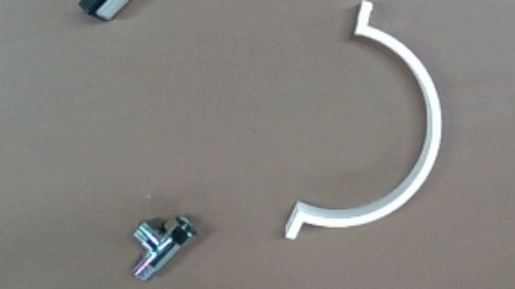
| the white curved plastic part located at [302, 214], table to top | 0.8 inches. |
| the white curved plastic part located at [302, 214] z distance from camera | 21.5 inches. |
